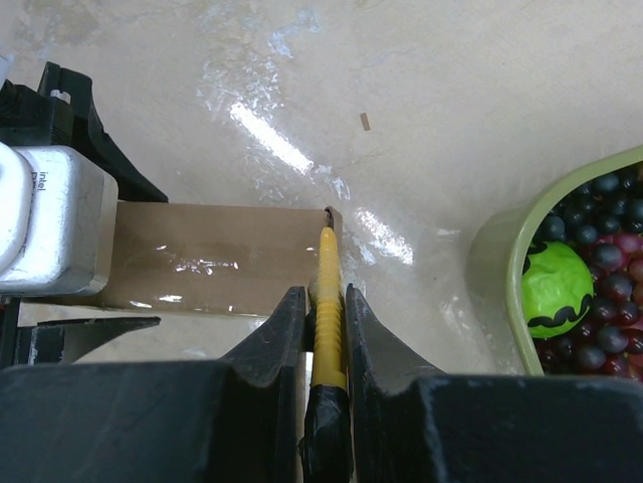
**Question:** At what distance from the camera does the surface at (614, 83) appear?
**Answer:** 0.383 m.

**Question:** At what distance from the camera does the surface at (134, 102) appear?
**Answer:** 0.408 m.

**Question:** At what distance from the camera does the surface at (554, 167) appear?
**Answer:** 0.388 m.

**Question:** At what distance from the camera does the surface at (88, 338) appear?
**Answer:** 0.194 m.

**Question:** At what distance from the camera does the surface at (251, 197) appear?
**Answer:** 0.404 m.

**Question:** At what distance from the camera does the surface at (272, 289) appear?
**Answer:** 0.217 m.

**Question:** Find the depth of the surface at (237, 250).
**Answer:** 0.217 m.

